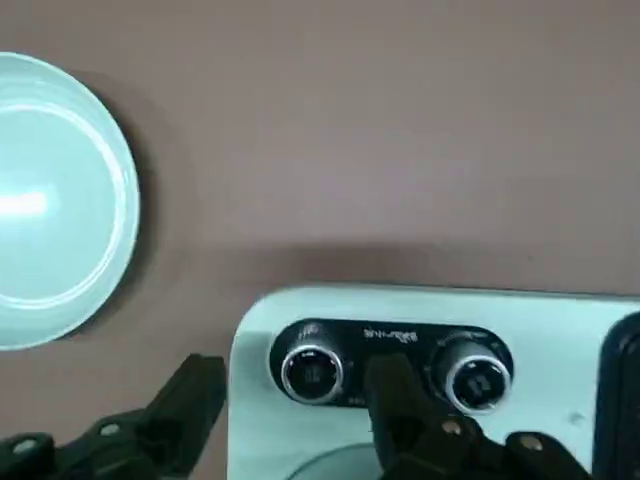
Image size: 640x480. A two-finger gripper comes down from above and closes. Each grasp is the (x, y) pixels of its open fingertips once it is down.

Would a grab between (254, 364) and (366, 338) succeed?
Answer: Yes

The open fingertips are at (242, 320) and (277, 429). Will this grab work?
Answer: No

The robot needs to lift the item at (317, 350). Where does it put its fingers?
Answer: [[293, 316], [320, 411]]

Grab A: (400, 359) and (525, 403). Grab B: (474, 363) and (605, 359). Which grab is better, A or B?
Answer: A

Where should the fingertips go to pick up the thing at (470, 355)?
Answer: [[472, 420], [474, 321]]

